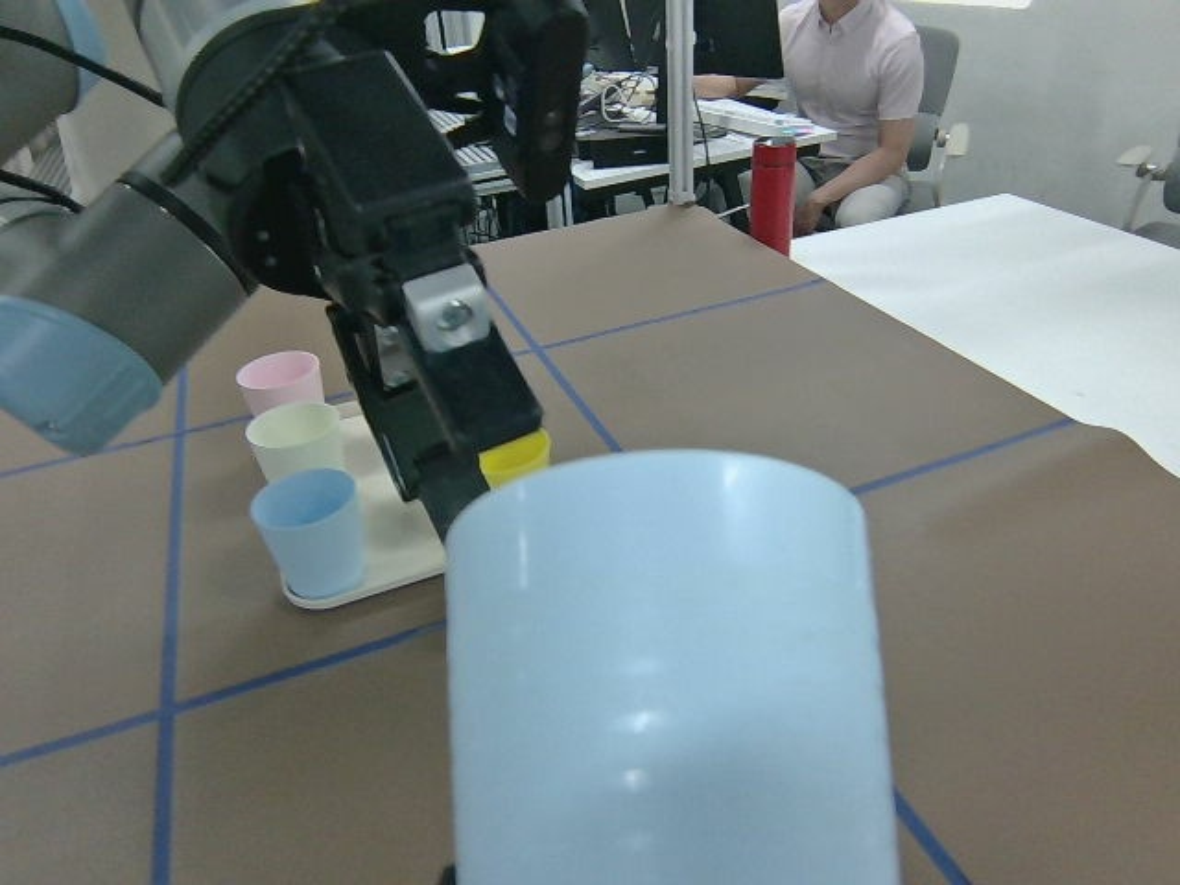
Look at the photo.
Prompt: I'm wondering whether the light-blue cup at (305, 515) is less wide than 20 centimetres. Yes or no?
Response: Yes

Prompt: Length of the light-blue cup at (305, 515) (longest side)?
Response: 10 centimetres

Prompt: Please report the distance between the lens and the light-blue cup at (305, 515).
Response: 67 centimetres

